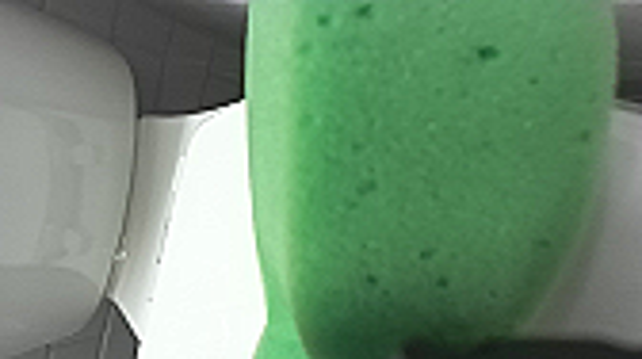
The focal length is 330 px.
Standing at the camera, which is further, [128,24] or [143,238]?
[128,24]

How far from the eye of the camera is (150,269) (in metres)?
0.341

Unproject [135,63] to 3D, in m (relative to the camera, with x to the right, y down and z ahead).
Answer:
(-0.253, -0.172, 0.477)

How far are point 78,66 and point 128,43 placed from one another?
0.189 metres

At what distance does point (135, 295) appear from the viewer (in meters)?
0.355

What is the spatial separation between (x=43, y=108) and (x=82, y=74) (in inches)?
1.79

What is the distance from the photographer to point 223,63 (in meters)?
0.572

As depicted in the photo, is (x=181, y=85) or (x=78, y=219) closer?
(x=78, y=219)

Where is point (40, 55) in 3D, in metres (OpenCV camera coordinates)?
(-0.230, -0.108, 0.280)

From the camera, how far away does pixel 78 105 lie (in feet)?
0.984

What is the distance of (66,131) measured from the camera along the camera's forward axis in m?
0.295

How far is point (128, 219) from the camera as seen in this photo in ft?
1.186

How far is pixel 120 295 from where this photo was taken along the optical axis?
0.373 meters

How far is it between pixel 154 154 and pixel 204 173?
126 millimetres

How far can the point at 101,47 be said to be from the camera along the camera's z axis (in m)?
0.327

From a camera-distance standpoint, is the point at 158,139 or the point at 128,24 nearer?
the point at 158,139

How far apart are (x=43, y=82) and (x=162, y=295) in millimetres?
207

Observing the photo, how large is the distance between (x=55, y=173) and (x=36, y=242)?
0.066 meters

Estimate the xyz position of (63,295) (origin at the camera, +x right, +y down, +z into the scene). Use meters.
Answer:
(-0.252, 0.115, 0.336)

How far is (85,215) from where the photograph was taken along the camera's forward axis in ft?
1.062

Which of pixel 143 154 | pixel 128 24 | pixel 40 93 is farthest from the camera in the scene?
pixel 128 24

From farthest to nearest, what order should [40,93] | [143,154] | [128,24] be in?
[128,24] > [143,154] > [40,93]

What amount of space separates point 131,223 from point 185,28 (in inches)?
12.45
